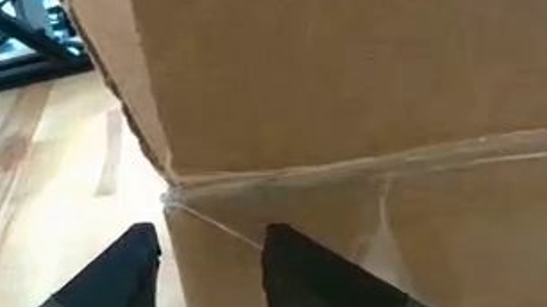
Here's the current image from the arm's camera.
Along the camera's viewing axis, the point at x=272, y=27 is 9.4 cm out.
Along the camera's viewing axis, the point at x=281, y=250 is 9.7 cm out.
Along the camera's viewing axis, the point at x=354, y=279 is 8.5 cm out.
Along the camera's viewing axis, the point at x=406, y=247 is 11.2 cm out.
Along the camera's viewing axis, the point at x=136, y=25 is 9.2 cm out.
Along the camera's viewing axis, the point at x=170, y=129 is 10.0 cm out.
